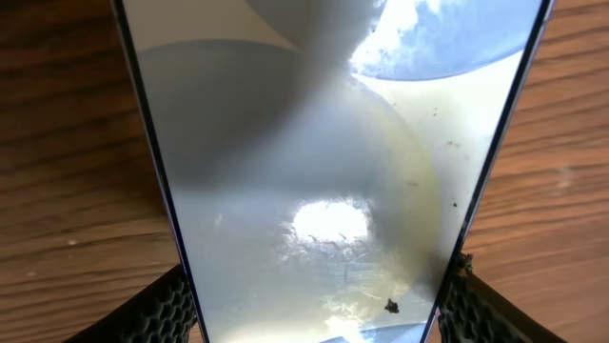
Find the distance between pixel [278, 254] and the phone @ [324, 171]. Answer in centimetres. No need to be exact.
3
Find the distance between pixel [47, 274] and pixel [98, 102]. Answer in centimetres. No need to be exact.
7
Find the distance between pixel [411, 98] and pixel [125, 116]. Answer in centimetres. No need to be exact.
7
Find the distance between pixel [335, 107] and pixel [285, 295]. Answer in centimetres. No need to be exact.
6
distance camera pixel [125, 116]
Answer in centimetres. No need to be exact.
8
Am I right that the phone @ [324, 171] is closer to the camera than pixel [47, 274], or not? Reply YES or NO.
YES
